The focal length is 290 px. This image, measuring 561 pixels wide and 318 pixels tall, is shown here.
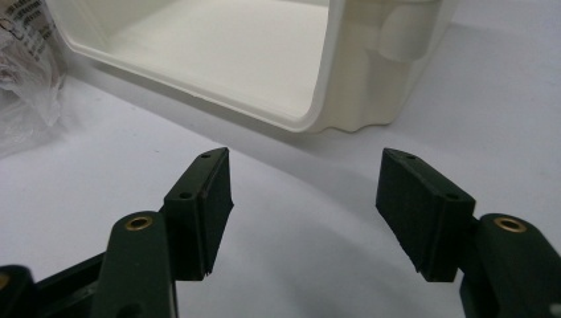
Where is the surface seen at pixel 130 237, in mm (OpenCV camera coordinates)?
(-32, 17, 61)

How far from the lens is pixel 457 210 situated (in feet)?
0.221

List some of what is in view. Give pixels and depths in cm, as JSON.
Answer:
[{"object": "white bin", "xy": [218, 45], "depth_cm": 24.5}]

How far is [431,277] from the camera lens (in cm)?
7.3

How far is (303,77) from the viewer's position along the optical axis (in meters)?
0.201

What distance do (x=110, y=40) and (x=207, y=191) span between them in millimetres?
273

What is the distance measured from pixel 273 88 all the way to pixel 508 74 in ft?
0.500

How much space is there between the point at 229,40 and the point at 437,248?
0.233 meters

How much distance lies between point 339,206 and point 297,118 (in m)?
0.045

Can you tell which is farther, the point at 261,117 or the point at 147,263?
the point at 261,117

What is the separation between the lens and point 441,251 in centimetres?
7.1

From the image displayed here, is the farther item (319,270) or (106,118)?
(106,118)

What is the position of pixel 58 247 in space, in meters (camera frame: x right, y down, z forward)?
(-0.104, 0.041, 0.134)

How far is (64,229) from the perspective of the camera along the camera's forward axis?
0.140 metres

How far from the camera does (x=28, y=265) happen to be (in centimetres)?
12.9

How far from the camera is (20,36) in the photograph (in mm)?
204

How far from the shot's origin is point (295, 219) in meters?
0.131

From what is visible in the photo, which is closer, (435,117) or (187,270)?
(187,270)
